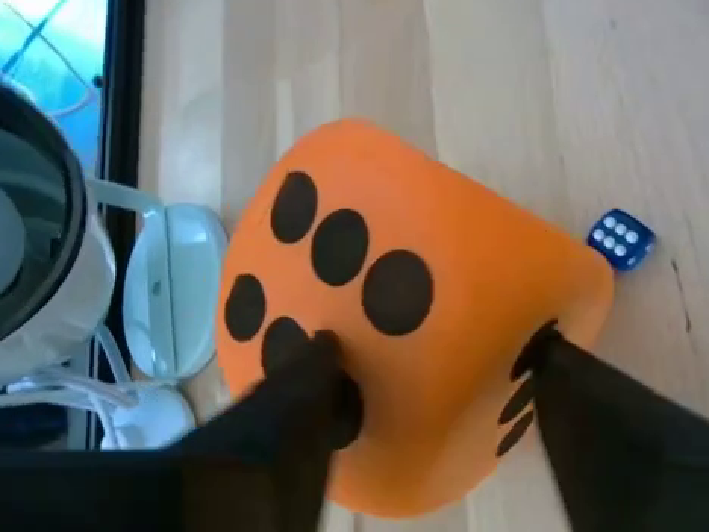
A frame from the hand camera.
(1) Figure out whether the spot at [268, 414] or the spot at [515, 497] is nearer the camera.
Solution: The spot at [268, 414].
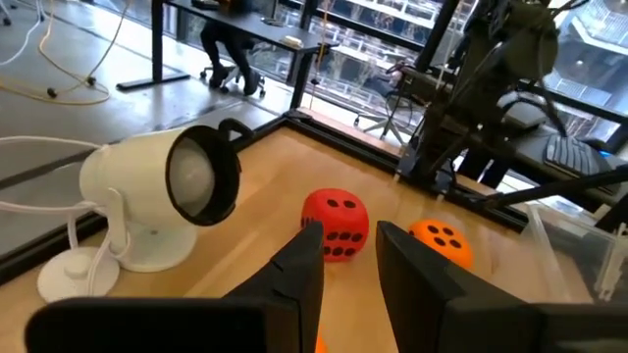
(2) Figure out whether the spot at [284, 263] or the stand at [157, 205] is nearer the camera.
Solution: The spot at [284, 263].
